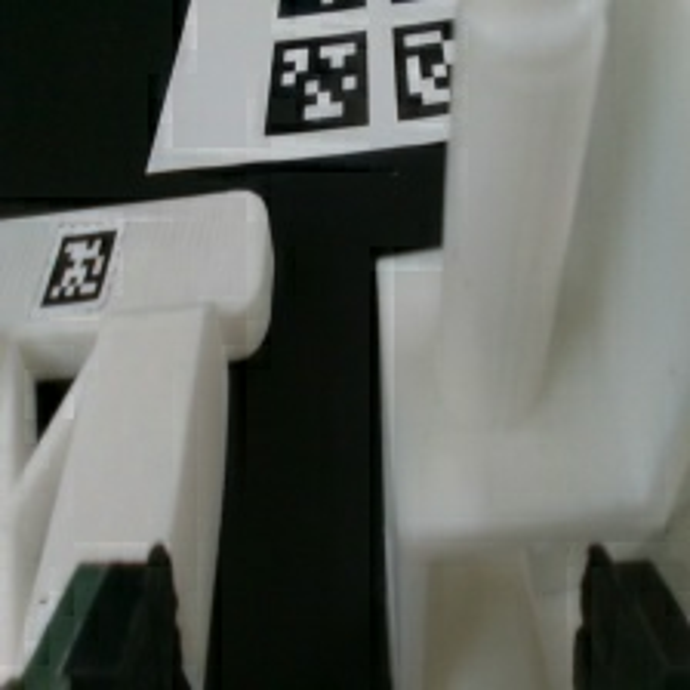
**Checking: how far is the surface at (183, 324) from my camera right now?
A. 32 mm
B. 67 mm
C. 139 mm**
C. 139 mm

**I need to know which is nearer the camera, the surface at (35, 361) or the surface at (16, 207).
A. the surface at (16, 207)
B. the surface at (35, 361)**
B. the surface at (35, 361)

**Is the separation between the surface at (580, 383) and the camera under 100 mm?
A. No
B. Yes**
B. Yes

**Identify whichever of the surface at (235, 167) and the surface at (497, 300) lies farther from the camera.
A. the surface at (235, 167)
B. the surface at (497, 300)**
A. the surface at (235, 167)

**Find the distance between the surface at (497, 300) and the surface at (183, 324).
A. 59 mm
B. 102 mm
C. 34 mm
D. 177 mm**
B. 102 mm

